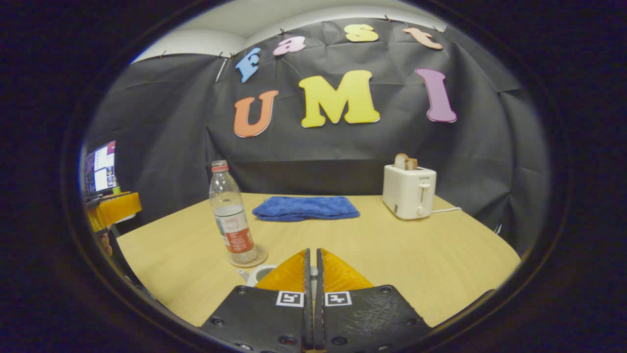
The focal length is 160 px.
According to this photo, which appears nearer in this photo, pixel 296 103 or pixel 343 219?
pixel 343 219

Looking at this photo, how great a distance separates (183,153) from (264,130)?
1.797 ft

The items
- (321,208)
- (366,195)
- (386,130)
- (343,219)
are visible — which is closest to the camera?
(343,219)

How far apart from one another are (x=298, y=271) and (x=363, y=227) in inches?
13.60

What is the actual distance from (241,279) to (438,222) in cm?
52.8

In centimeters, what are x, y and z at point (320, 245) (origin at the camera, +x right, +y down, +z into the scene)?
(1.2, 17.0, 33.1)

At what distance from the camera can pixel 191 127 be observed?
714 millimetres

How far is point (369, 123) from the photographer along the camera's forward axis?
1.931 feet

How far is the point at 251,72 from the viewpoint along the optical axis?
2.547 ft

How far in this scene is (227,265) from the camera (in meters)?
0.24

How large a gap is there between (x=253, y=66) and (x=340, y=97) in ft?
2.44

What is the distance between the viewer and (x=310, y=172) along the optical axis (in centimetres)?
70.7

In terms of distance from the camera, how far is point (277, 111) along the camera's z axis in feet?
2.38

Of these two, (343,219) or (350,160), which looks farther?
(350,160)

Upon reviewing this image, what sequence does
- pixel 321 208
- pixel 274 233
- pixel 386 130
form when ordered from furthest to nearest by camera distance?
1. pixel 386 130
2. pixel 321 208
3. pixel 274 233

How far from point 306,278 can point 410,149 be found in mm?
643

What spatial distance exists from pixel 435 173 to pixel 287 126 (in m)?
0.66

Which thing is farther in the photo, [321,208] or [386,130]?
[386,130]

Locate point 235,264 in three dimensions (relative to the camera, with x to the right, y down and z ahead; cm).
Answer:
(-15.6, 18.6, 23.9)

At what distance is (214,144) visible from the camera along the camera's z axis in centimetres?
84.8

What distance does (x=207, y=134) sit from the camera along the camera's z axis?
0.83m

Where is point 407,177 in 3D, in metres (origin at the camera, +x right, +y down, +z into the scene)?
(0.258, -0.010, 0.382)

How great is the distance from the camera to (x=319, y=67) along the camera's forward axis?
2.038 feet
